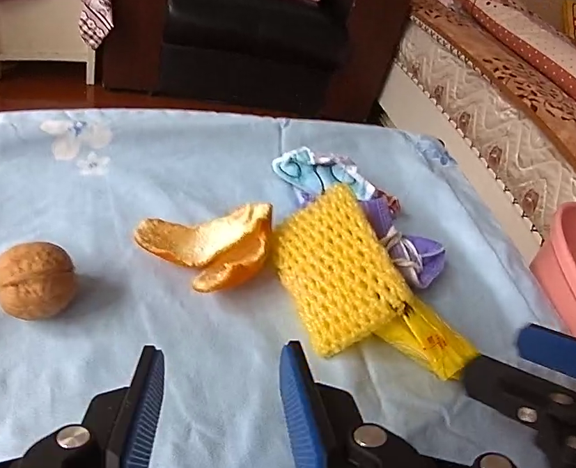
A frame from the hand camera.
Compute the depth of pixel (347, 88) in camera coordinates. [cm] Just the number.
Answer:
136.8
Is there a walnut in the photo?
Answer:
Yes, there is a walnut at the left side of the photo.
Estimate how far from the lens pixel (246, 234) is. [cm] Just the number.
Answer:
22.3
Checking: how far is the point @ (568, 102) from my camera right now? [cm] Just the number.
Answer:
85.9
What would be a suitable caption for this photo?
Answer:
A robot gripper reaches toward a walnut, a piece of peel, a yellow sponge and other small items.
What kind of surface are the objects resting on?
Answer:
They are resting on a light blue cloth with a few pale flowers on it.
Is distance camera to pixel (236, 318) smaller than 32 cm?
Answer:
yes
